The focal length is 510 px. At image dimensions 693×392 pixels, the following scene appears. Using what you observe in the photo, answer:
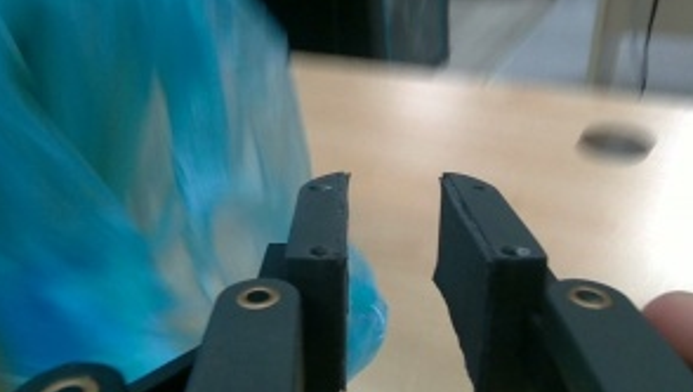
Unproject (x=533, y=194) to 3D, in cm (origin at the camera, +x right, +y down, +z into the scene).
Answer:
(12.4, -0.1, 33.7)

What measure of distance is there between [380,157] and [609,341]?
34.3cm

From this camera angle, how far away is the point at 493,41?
95.03 inches

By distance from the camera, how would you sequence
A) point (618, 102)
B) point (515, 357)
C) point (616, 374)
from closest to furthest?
point (616, 374) → point (515, 357) → point (618, 102)

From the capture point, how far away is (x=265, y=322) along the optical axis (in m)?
0.07

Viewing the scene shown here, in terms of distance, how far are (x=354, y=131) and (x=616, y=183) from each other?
8.16 inches

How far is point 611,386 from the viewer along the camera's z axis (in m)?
0.05

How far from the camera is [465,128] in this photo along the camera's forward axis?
1.379 feet

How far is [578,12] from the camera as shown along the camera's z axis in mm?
2596

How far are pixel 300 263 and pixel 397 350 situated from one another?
0.614 ft

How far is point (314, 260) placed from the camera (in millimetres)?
75

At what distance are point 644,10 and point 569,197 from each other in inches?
51.47

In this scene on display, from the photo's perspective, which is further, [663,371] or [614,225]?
[614,225]

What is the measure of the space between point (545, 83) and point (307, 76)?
5.442 ft

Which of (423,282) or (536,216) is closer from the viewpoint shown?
(423,282)

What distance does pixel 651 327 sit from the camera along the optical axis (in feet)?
0.21

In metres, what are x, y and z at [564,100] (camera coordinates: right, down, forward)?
(0.190, -0.083, 0.441)

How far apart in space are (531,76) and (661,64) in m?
0.49

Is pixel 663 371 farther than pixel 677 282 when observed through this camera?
No

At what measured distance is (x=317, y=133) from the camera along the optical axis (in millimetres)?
448

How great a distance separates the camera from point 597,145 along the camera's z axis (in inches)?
14.79

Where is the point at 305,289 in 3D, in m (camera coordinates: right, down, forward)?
(-0.006, 0.014, 0.075)

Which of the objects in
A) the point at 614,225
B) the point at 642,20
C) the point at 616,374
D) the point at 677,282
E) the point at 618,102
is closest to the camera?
the point at 616,374
